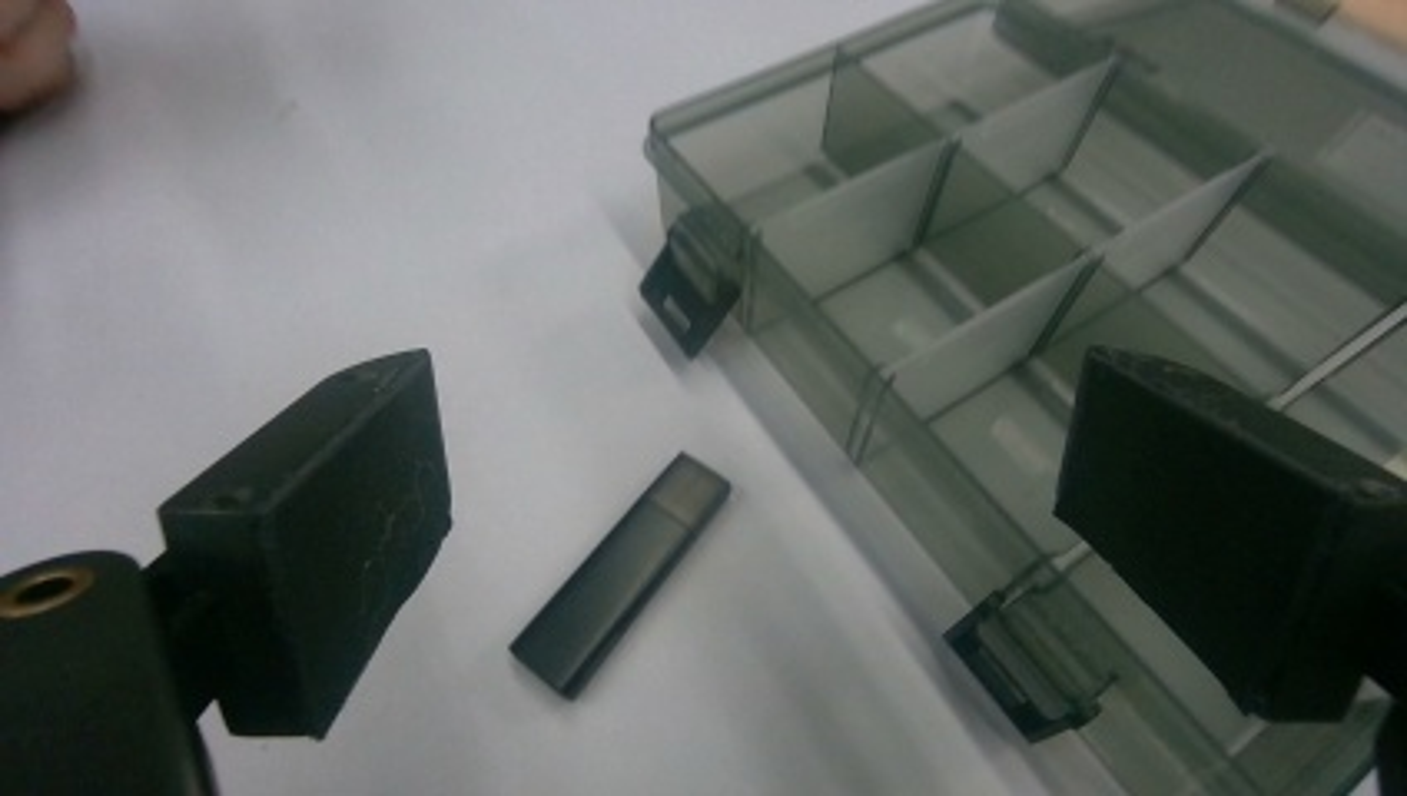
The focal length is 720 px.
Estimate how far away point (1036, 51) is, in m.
0.221
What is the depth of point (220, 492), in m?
0.062
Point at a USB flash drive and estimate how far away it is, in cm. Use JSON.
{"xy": [622, 575], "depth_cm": 16.0}
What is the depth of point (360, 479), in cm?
7.5
